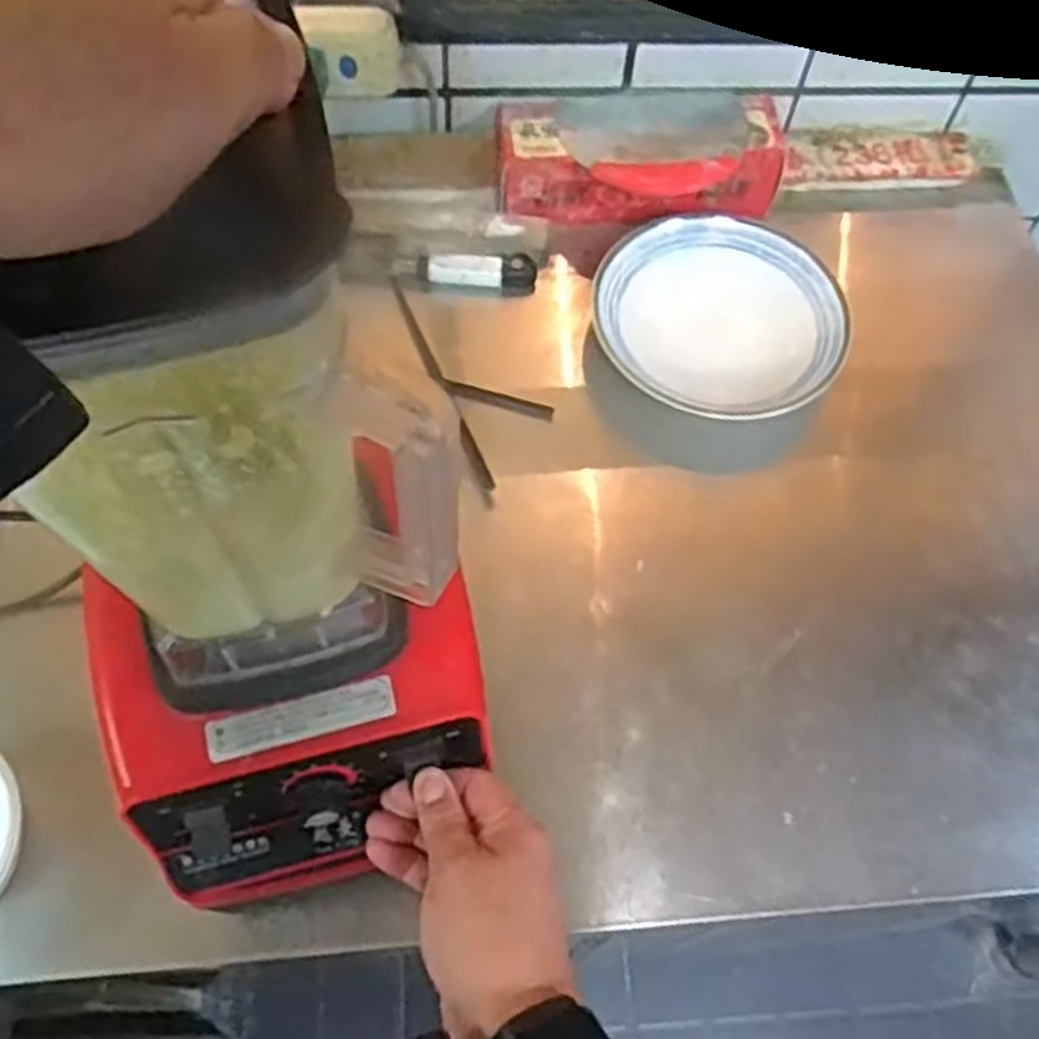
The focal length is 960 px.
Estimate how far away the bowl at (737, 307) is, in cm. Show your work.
Opposite edges: (591, 319), (850, 319)
Real size ≈ 20.6 cm
Size in the image = 850 - 591 = 259 px
Distance from the camera = focal length * real size / size in the image = 960 * 20.6 / 259 = 76.4 cm
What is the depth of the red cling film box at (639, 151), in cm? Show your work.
Opposite edges: (495, 163), (784, 154)
Real size ≈ 24.2 cm
Size in the image = sqrt((784 - 495)^2 + (163 - 154)^2) = 289 px
Distance from the camera = focal length * real size / size in the image = 960 * 24.2 / 289 = 80.4 cm
